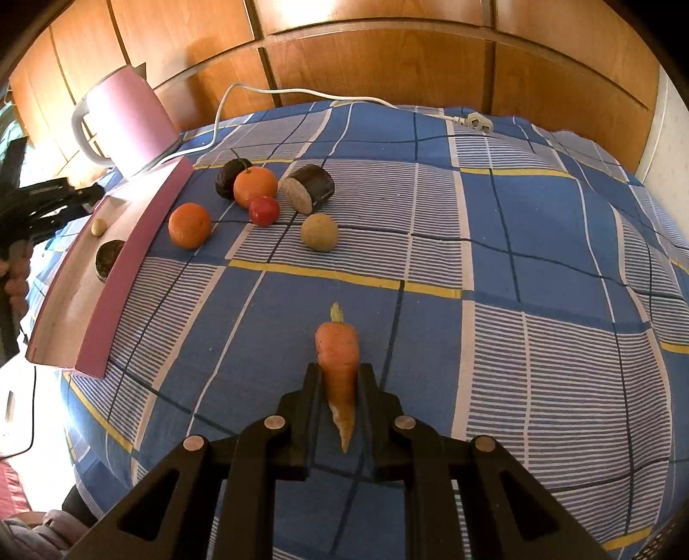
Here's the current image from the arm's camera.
In this image, the depth of the blue checked cloth at (516, 258) is roughly one hundred sixty millimetres.
The distance between the lens and the point at (310, 383) is ninety-three millimetres.
The distance between the lens and the point at (540, 364) is one hundred thirteen millimetres.
The estimated distance from the blue checked cloth at (516, 258) to the point at (172, 405) is two hundred forty-three millimetres.
The camera is separated from the point at (172, 405) by one hundred eighteen millimetres.
Of the two, the point at (266, 259) and the point at (520, 326), the one nearest the camera is the point at (520, 326).
